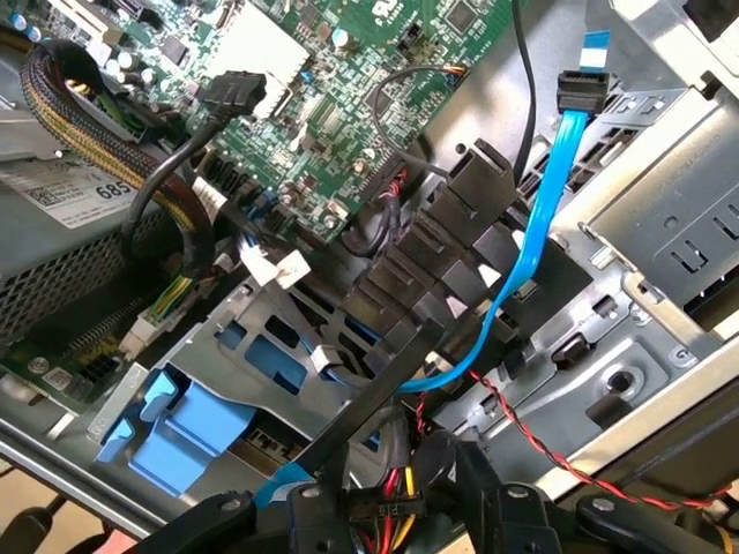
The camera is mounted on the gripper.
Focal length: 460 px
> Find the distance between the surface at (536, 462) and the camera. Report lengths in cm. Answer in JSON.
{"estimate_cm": 16.5}
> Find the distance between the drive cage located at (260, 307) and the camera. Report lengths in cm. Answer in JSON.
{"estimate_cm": 23.0}
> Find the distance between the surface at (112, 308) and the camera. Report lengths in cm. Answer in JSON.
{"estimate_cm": 24.1}
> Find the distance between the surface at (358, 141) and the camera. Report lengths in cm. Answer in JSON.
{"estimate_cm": 26.4}
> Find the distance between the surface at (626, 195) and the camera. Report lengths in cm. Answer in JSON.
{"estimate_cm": 18.2}
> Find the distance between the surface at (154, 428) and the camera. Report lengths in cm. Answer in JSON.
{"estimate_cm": 18.2}
